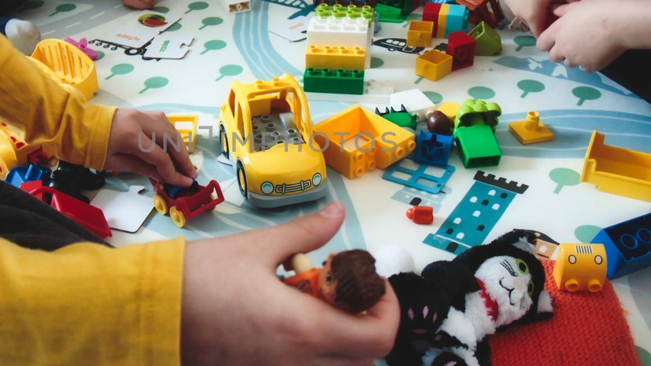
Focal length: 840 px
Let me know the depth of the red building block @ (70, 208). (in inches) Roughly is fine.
25 inches
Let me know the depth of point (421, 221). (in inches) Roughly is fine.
25 inches
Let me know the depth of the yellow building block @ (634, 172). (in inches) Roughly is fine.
26 inches
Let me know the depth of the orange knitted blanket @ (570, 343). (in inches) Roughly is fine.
22 inches
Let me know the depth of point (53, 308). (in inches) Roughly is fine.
15 inches
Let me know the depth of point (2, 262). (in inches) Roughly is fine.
15 inches
